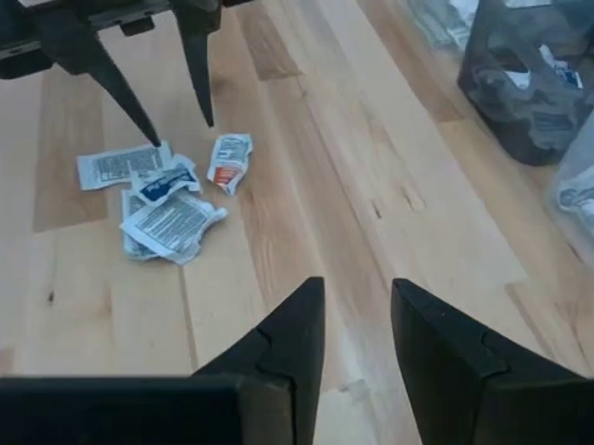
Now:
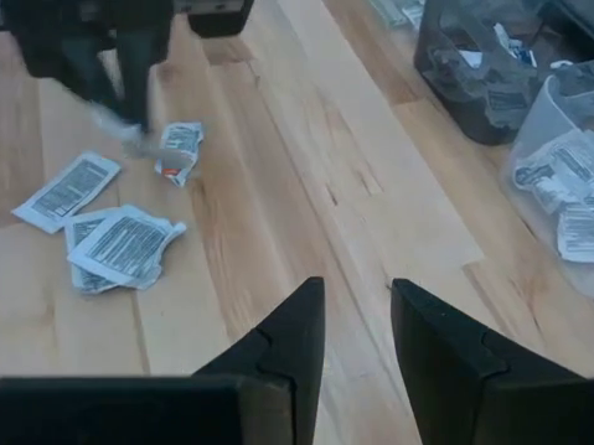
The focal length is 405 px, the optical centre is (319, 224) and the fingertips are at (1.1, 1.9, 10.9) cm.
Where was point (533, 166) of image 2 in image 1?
[579, 188]
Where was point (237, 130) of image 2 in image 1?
[285, 143]
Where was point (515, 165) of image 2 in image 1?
[559, 186]
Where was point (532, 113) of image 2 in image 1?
[581, 135]
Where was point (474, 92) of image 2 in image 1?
[519, 112]
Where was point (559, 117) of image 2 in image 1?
out of view
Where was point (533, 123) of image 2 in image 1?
[581, 145]
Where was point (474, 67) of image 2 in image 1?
[521, 88]
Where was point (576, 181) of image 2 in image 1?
out of view
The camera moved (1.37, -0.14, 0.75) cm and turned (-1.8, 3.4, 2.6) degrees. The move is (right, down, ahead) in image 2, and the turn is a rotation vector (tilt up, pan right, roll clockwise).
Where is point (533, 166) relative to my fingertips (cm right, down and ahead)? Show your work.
Match in image 1: (579, 188)
Lens distortion: small, but the point shifts too little to triangulate reliably
Depth: about 28.7 cm
Right of the camera: about 15.4 cm
Down from the camera: about -4.1 cm
Offset = (right, down, depth) - fingertips = (15.4, -4.1, 28.7) - (1.1, 1.9, 10.9) = (14.3, -6.0, 17.8) cm
Between the fingers? no
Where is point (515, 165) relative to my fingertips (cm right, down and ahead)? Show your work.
Match in image 1: (559, 186)
Lens distortion: small, but the point shifts too little to triangulate reliably
Depth: about 29.4 cm
Right of the camera: about 14.4 cm
Down from the camera: about -4.3 cm
Offset = (right, down, depth) - fingertips = (14.4, -4.3, 29.4) - (1.1, 1.9, 10.9) = (13.3, -6.2, 18.5) cm
Between the fingers? no
